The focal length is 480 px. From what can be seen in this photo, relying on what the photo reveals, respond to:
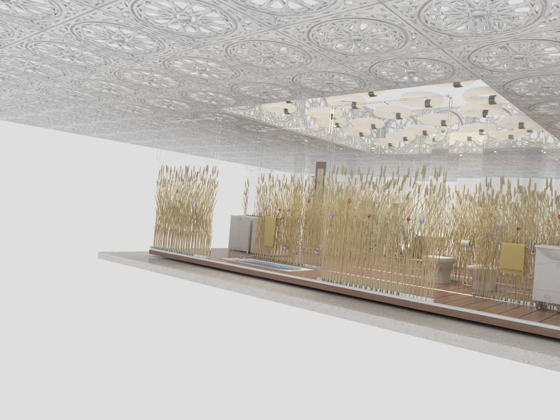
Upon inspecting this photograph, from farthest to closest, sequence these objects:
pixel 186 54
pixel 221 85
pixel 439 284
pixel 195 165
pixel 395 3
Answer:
pixel 195 165, pixel 439 284, pixel 221 85, pixel 186 54, pixel 395 3

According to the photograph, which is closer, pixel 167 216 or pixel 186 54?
pixel 186 54

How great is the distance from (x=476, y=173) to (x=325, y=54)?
4.08 meters

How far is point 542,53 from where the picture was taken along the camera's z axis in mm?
4910

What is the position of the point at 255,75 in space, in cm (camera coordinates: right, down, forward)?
(-33, -183, 661)

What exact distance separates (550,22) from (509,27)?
32 cm

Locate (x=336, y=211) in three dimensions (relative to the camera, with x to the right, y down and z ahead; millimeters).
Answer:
(822, 20, 7046)

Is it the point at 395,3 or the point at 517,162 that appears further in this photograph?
the point at 517,162

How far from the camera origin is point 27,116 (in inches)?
474

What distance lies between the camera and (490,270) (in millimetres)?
6805

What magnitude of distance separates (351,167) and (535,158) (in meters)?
2.44

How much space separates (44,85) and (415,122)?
6.21m

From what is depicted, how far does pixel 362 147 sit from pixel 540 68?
2355 millimetres

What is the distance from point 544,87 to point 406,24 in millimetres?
2649

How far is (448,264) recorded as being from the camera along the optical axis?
27.0 feet

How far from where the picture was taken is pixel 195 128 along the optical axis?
9257 mm

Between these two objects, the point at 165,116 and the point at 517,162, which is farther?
the point at 165,116

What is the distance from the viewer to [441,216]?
6096 millimetres

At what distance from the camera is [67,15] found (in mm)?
4967

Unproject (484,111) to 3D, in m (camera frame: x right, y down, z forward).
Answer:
(3.68, -1.77, 8.73)

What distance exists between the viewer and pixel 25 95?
370 inches

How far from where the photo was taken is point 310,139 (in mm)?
9011

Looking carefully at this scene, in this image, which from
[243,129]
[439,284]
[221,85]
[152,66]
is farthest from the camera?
[243,129]
